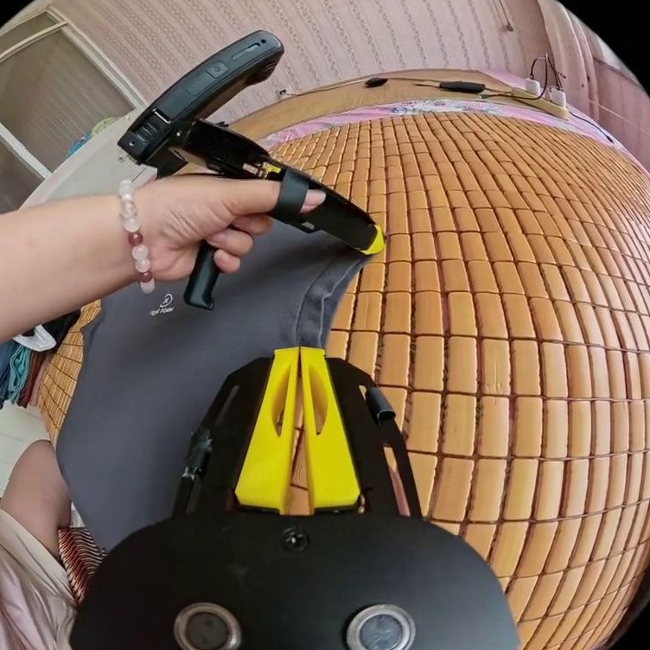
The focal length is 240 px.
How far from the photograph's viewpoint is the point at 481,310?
0.545 ft

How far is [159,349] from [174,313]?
0.185ft

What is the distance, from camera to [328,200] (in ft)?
0.525

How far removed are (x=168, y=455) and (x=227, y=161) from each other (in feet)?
0.833

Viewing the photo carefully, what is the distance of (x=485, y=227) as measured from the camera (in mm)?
205

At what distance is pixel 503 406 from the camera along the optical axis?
12.9cm

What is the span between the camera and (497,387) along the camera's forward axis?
136 millimetres

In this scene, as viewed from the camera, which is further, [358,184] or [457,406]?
[358,184]

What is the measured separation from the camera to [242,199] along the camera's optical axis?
0.439ft

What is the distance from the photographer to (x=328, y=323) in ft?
0.659

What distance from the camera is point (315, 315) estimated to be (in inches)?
8.14

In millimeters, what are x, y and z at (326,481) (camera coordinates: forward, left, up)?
(58, -1, -43)

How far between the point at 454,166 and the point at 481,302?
9.11 inches

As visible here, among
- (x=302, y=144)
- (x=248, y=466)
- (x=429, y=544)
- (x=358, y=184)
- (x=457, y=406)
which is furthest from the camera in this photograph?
(x=302, y=144)

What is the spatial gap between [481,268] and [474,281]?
0.058 feet

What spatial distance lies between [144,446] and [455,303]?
0.331 m

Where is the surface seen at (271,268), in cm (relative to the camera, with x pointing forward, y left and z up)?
(26.1, 5.8, 6.3)

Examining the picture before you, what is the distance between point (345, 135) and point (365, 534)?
0.590 meters

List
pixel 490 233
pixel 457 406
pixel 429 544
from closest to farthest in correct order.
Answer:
pixel 429 544 → pixel 457 406 → pixel 490 233

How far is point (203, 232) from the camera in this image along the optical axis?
0.139 m

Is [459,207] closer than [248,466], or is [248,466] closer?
[248,466]

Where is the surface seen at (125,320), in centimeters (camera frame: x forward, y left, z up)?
(35.0, 36.3, 1.8)

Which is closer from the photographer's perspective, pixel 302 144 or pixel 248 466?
pixel 248 466
